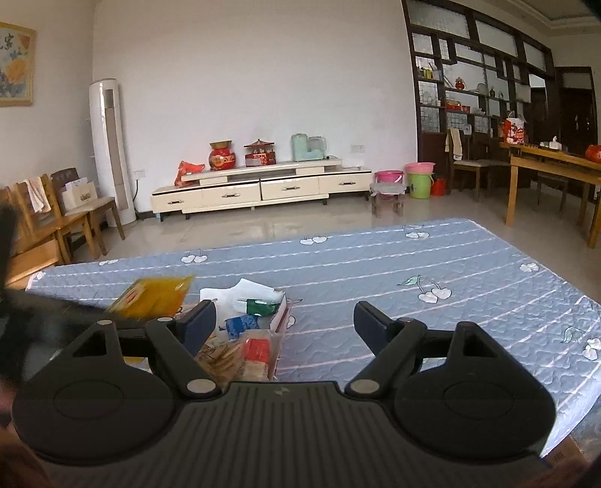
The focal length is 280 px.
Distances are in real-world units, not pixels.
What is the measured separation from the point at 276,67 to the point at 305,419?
2.890m

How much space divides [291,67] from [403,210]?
1.693m

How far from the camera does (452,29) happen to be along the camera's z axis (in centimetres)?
241.7

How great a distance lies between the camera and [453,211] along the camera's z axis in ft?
6.925

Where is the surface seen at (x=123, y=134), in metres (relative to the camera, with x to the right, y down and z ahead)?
(-1.779, -1.217, 2.601)

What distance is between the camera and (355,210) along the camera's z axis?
7.791 ft

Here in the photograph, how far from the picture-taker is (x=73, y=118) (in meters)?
2.210

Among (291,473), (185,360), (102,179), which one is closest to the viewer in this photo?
(291,473)

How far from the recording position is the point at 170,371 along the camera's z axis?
0.206 feet

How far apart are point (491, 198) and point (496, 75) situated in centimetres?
194.8

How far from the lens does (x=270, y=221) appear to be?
2.369m

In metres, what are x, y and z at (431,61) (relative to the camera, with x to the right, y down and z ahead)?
(1.686, -2.111, 2.454)

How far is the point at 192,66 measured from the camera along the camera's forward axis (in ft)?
7.629

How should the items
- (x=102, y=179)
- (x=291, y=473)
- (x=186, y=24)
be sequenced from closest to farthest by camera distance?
(x=291, y=473) < (x=186, y=24) < (x=102, y=179)

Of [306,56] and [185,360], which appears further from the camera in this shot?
[306,56]

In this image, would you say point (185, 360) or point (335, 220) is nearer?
point (185, 360)

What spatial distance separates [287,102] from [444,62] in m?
2.092

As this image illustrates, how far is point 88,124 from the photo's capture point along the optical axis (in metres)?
2.503

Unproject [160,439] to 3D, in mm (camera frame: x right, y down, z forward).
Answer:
(-23, 36, 40)

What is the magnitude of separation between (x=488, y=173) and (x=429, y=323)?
3.063 metres

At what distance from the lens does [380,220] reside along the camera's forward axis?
206.1 cm

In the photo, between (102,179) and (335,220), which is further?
(102,179)

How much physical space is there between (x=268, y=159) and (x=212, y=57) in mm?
1221
